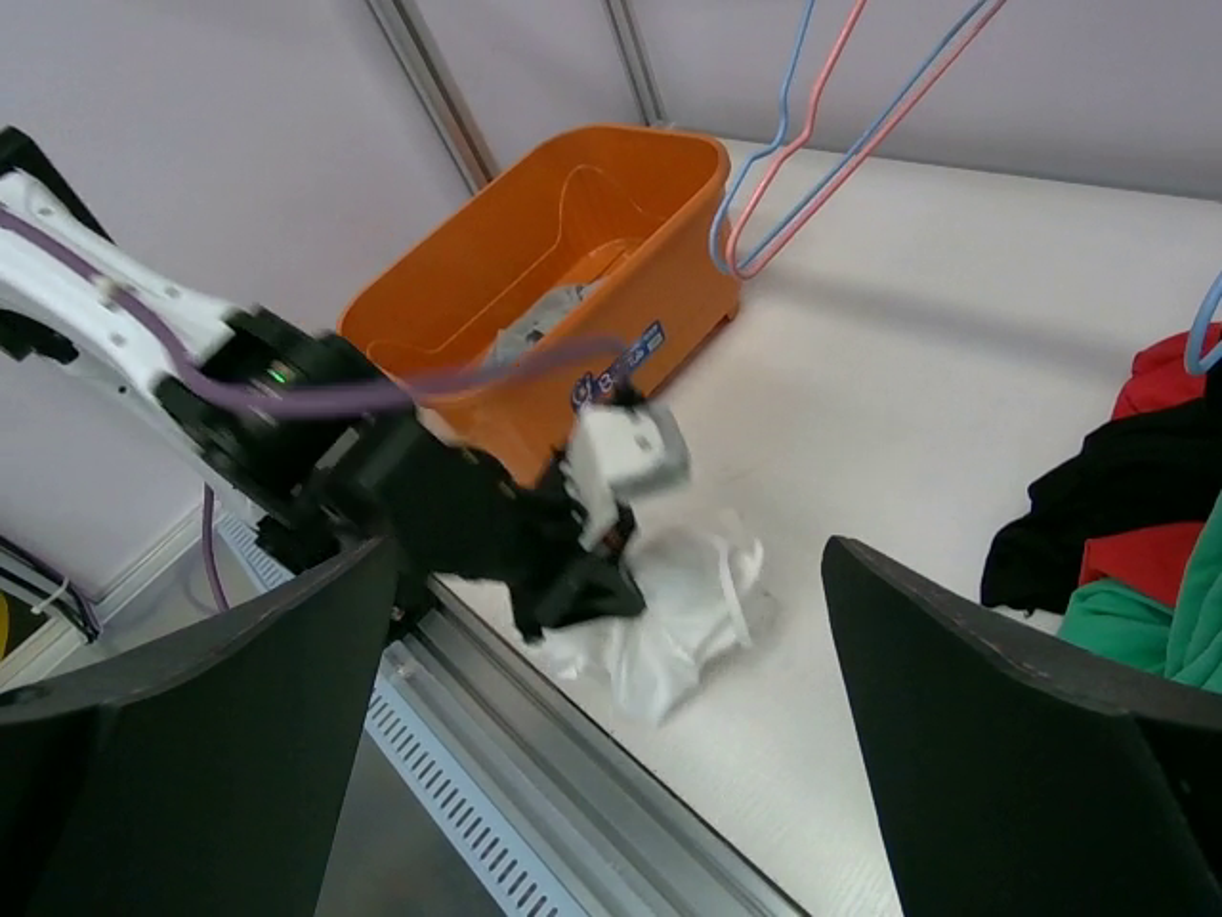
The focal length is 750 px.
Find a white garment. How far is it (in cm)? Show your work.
Pixel: (694, 574)
Edges: (607, 678), (752, 537)
Size in pixels = sqrt((752 - 607)^2 + (678 - 537)^2) = 202 px
Actual size ≈ 14.1 cm
Distance from the camera = focal length * actual size / size in pixels = 750 * 14.1 / 202 = 52.4 cm
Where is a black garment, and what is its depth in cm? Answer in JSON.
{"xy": [1148, 469], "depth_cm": 44.3}
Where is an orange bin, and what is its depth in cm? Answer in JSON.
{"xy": [608, 205], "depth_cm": 87.7}
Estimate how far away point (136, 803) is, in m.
0.070
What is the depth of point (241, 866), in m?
0.090
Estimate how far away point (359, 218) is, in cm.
89.4
